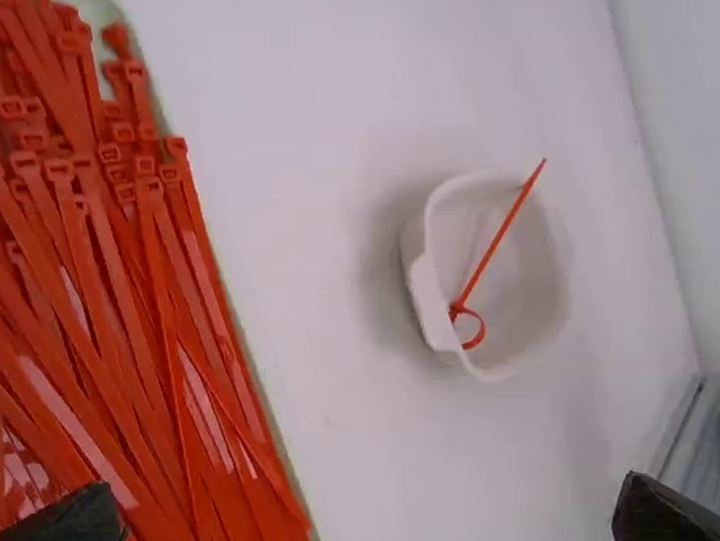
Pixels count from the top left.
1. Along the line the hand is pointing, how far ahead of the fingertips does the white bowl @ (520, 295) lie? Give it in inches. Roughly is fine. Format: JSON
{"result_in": 14}
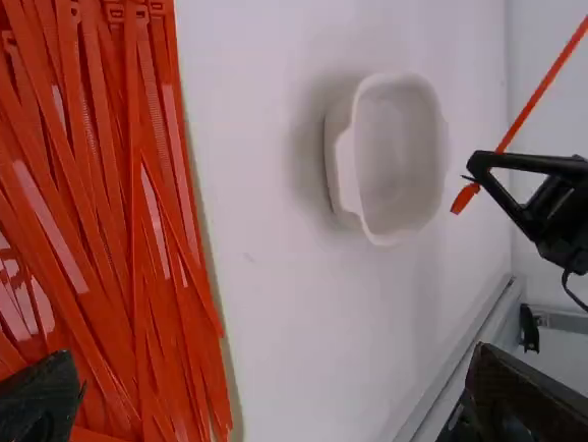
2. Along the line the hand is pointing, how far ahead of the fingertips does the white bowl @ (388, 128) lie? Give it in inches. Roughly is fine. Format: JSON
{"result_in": 14}
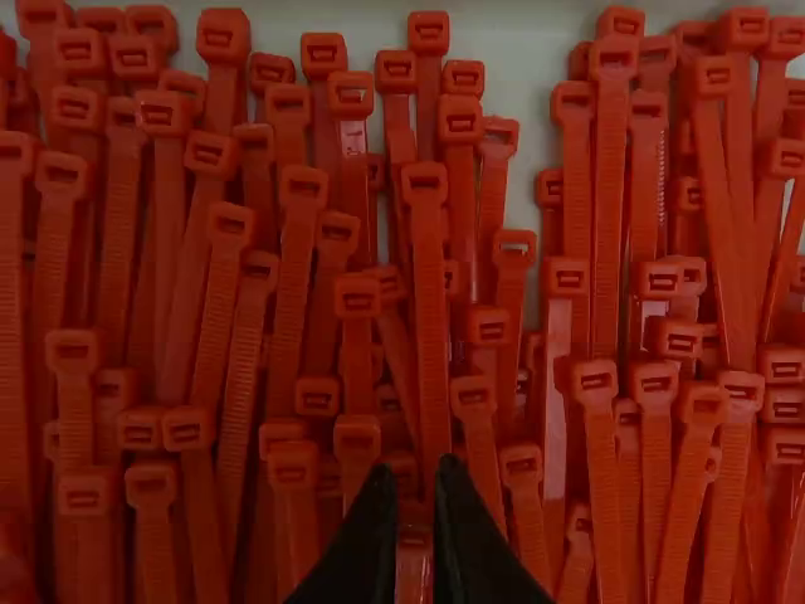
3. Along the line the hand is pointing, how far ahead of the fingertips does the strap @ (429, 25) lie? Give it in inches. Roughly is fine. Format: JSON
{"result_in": 2}
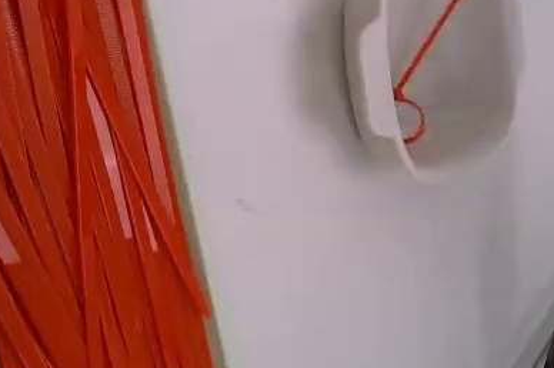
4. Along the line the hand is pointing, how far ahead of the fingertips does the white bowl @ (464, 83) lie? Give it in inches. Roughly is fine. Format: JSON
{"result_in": 14}
